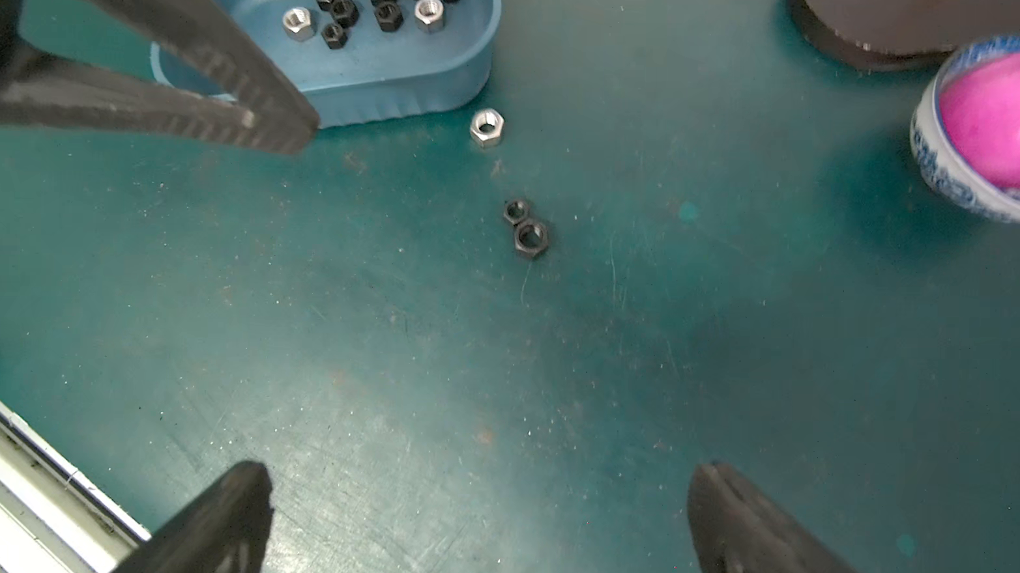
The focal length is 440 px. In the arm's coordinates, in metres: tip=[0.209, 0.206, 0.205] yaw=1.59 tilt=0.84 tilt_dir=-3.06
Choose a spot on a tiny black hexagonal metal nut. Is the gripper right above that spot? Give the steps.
Tiny black hexagonal metal nut: pixel (334, 33)
Going straight down, the gripper lands at: (490, 450)
Offset right in the image ~ -0.131 m
Offset up in the image ~ 0.310 m
Image right, in the arm's axes = (cos(yaw), sin(yaw)) = (cos(1.59), sin(1.59)) = (-0.019, 1.000)
Image up, in the arm's axes = (-sin(yaw), cos(yaw)) = (-1.000, -0.019)
Move = offset right * image right + offset up * image up = -0.131 * (-0.019, 1.000) + 0.310 * (-1.000, -0.019) = (-0.308, -0.137) m
Target = tip + move = (0.209, 0.206) + (-0.308, -0.137) = (-0.099, 0.069) m
Distance to move = sqrt((-0.308)**2 + (-0.137)**2) = 0.337 m
Lined up (within 0.02 m)? 0.337 >= 0.02, so no
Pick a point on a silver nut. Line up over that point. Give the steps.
Silver nut: pixel (429, 9)
Going straight down, the gripper lands at: (490, 450)
Offset right in the image ~ -0.049 m
Offset up in the image ~ 0.329 m
Image right, in the arm's axes = (cos(yaw), sin(yaw)) = (cos(1.59), sin(1.59)) = (-0.019, 1.000)
Image up, in the arm's axes = (-sin(yaw), cos(yaw)) = (-1.000, -0.019)
Move = offset right * image right + offset up * image up = -0.049 * (-0.019, 1.000) + 0.329 * (-1.000, -0.019) = (-0.328, -0.055) m
Target = tip + move = (0.209, 0.206) + (-0.328, -0.055) = (-0.119, 0.151) m
Distance to move = sqrt((-0.328)**2 + (-0.055)**2) = 0.333 m
Lined up before the move (within 0.02 m)? 0.333 >= 0.02, so no
